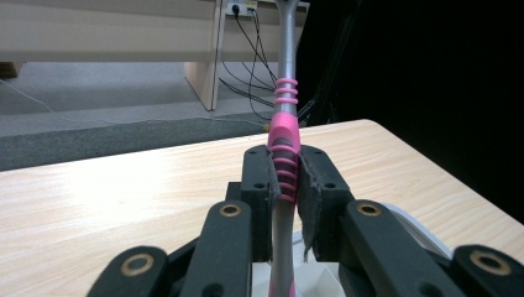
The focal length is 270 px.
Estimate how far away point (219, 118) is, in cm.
170.9
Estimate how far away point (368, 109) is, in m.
1.20
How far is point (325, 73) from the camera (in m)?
1.34
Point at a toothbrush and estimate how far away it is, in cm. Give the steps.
Position in the image: (284, 135)
Edges: (270, 148), (299, 148)
Apparent size = 299 - 270 = 29 px
Actual size ≈ 1.2 cm
Distance from the camera = focal length · actual size / apparent size = 270 · 1.2 / 29 = 11.2 cm
